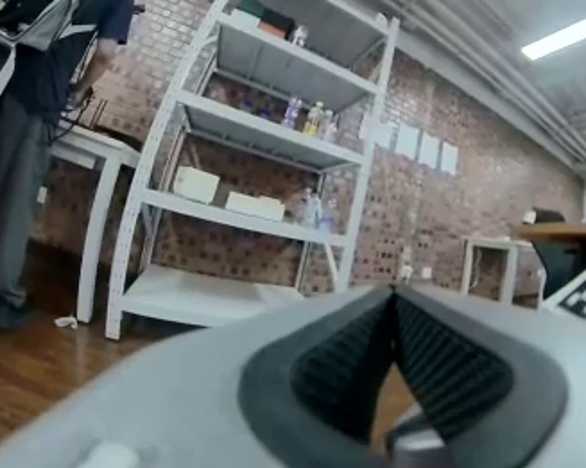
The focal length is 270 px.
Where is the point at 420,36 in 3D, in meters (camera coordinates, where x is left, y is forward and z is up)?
(-1.072, 1.795, 1.747)

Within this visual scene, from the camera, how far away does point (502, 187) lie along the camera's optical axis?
7.400 feet

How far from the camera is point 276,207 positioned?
123.9cm

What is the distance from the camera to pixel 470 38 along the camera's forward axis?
5.065ft

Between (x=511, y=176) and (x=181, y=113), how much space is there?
3127mm

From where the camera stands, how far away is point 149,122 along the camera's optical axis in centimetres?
146.8

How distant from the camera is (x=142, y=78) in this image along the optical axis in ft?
4.60

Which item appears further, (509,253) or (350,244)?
(509,253)

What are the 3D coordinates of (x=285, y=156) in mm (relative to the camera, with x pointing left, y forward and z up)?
(55, 1630, 461)

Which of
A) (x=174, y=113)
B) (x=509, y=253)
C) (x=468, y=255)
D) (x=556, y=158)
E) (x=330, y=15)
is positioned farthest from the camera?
(x=556, y=158)

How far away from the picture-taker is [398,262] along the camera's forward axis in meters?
1.98

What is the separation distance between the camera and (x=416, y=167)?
193.6 cm

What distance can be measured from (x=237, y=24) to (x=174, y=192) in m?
0.78

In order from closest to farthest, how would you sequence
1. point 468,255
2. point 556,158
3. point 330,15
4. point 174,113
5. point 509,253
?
point 330,15 < point 174,113 < point 509,253 < point 468,255 < point 556,158

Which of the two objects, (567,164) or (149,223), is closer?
(149,223)

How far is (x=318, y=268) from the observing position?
5.957 feet

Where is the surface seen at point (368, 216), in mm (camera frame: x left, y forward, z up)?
(-523, 1876, 115)

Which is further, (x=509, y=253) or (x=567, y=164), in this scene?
(x=567, y=164)

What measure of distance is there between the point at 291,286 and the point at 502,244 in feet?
5.56

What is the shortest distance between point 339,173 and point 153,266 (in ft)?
4.09

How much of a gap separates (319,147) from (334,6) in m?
0.78

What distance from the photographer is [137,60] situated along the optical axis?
1.37 m

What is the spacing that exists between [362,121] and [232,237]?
118.6 cm
